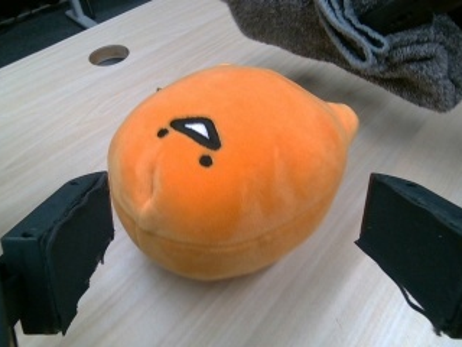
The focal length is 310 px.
Tell me if the orange plush toy would slide into a 30cm opening without touching the sides.
A) Yes B) No
A
Measure the grey cloth located at x=415, y=61 to the orange plush toy located at x=227, y=155, straight line.
A) 16cm B) 3cm C) 5cm D) 9cm
A
